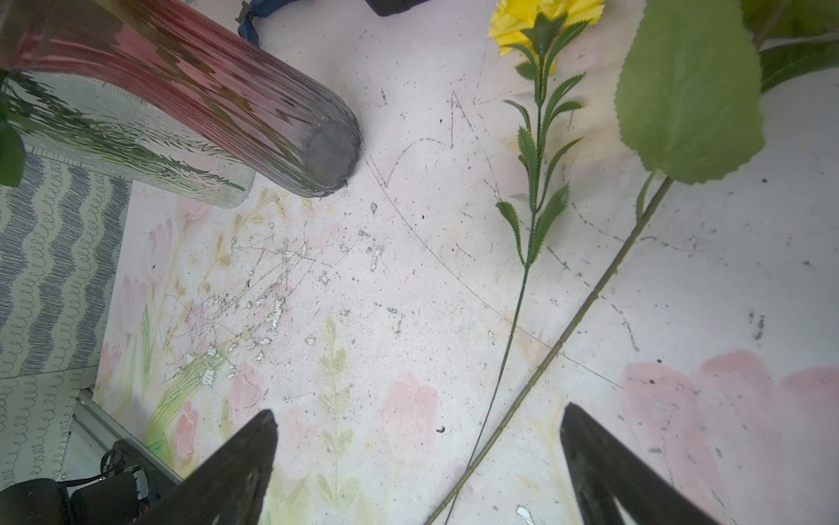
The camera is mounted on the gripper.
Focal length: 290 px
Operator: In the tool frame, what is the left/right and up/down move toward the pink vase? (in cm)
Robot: left: 15.5 centimetres, up: 11.3 centimetres
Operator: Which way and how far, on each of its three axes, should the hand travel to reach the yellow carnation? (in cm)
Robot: right: 6.5 centimetres, up: 13.4 centimetres, forward: 18.3 centimetres
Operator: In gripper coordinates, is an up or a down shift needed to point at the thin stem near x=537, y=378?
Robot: down
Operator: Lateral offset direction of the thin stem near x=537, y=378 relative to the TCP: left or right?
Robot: right
